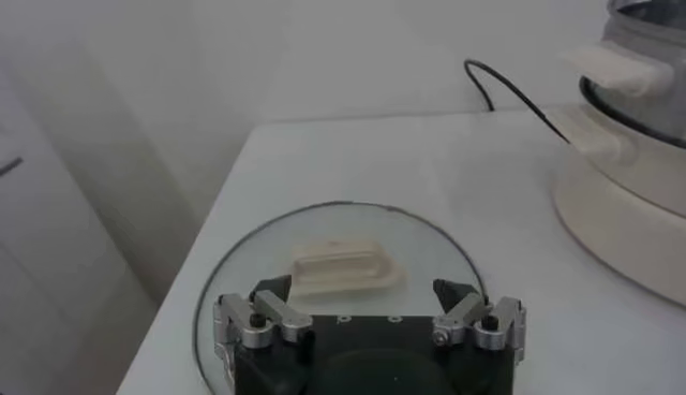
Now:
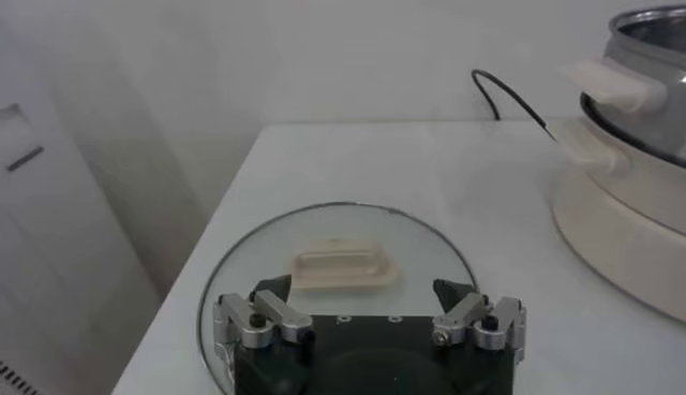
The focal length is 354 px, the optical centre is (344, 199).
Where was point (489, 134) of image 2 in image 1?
[484, 126]
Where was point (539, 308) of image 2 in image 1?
[547, 302]
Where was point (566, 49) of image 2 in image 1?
[559, 37]
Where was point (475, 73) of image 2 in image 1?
[468, 63]
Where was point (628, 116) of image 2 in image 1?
[633, 101]
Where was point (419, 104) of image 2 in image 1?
[412, 98]
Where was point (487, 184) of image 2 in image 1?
[485, 176]
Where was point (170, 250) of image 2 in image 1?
[163, 257]
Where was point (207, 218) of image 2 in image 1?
[199, 222]
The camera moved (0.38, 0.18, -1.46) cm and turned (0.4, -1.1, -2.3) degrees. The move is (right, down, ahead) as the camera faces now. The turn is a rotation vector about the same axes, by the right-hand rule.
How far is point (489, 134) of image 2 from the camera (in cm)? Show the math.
In image 1: (484, 126)
Lens distortion: small
Without the rotation = (484, 126) rotated by (-0.4, 1.1, 2.3) degrees = (495, 134)
Disparity in x = 495 - 489 = 6 px, too small to triangulate
Estimated depth ≈ 62.7 cm
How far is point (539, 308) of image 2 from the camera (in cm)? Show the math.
In image 1: (547, 302)
Lens distortion: small
Without the rotation = (547, 302) rotated by (-0.4, 1.1, 2.3) degrees = (552, 314)
Disparity in x = 552 - 539 = 13 px
Pixels from centre = 552 - 344 = 208 px
Depth = (focal length * move right - pixels from centre * move ahead) / disparity = (354 * 0.38 - 208 * (-1.46)) / 13 = (134.52 - (-303.68)) / 13 = 438.2 / 13 = 33.7 cm
